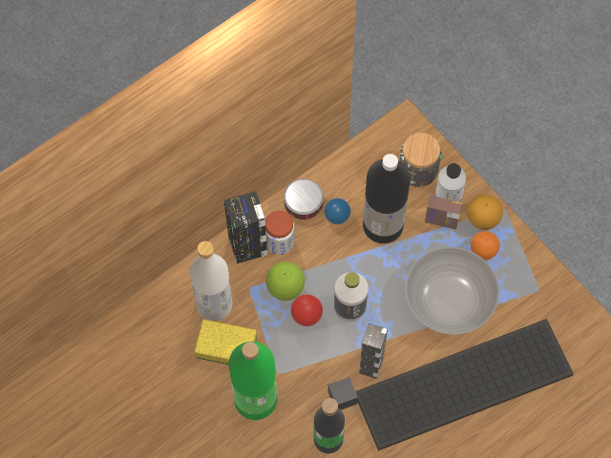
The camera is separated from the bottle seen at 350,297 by 3.01 m.
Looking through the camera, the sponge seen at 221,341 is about 3.06 m away.
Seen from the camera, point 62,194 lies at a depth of 3.04 m.
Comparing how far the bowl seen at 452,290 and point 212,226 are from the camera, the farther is point 212,226.
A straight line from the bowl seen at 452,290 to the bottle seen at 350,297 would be 0.25 m long.
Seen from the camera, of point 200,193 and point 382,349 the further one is point 200,193.
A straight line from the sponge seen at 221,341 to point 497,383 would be 0.57 m long.
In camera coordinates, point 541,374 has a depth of 3.05 m.
